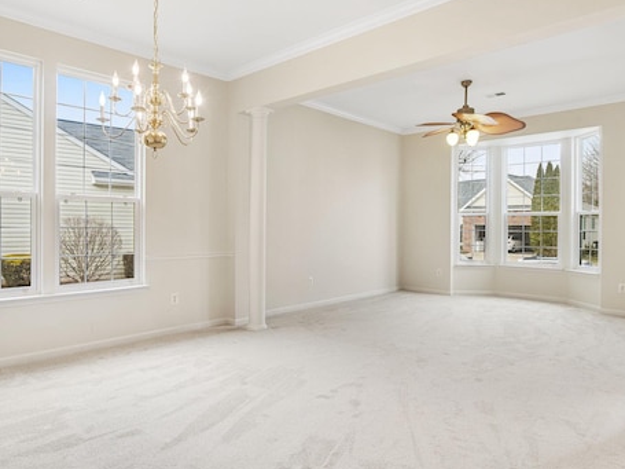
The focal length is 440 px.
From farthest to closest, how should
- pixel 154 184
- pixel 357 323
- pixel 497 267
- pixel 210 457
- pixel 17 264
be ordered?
pixel 497 267, pixel 357 323, pixel 154 184, pixel 17 264, pixel 210 457

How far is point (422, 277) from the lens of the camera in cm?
842

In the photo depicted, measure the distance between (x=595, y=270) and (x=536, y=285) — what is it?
90cm

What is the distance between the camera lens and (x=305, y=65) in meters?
4.42

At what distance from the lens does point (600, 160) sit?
6734 mm

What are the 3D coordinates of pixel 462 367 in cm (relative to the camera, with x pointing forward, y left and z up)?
(397, -125, -113)

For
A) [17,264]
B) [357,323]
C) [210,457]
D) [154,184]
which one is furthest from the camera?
[357,323]

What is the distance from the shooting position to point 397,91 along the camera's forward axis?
5.97 metres

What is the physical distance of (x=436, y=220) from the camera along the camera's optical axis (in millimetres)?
8296

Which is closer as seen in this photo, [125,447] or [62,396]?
[125,447]

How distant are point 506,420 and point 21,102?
14.7 feet

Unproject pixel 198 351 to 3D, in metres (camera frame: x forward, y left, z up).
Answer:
(4.13, 1.09, -1.10)

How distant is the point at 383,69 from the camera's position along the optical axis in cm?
383

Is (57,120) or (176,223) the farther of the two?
(176,223)

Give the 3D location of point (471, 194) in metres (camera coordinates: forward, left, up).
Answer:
(8.37, -2.85, 0.73)

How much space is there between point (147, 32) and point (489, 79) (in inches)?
156

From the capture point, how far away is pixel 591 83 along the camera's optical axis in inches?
232

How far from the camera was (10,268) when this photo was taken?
11.8 feet

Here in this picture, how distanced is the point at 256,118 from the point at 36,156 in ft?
7.82

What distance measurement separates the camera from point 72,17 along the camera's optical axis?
3.65 m

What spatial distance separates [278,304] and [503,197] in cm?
465

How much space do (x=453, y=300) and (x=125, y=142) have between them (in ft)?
18.4

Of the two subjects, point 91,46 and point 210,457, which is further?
point 91,46
